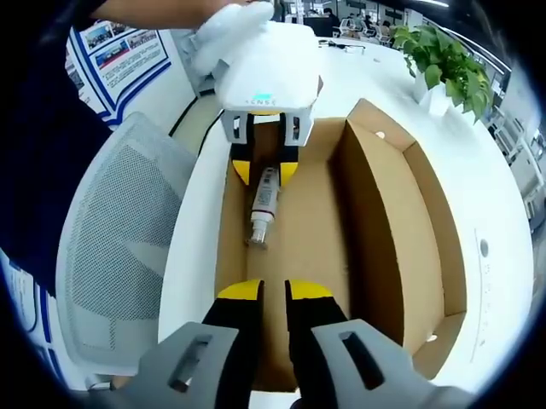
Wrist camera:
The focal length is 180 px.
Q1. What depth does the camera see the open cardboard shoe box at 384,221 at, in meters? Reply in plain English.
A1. Relative to the camera, the open cardboard shoe box at 384,221 sits at a depth of 0.145 m.

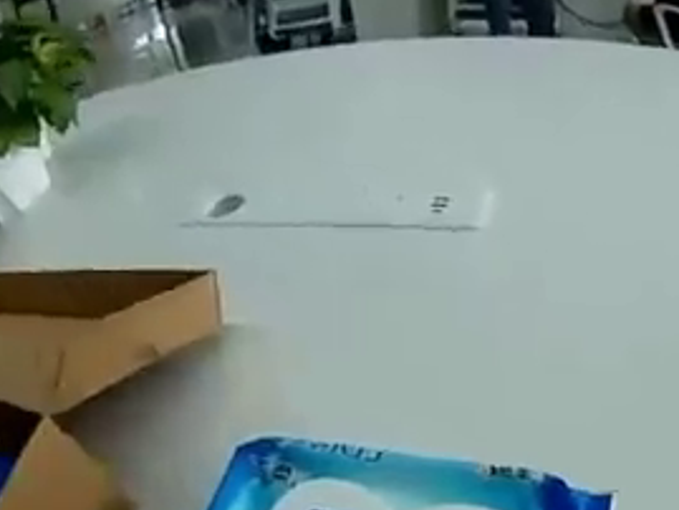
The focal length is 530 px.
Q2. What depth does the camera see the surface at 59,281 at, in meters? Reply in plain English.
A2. Relative to the camera, the surface at 59,281 sits at a depth of 0.414 m.

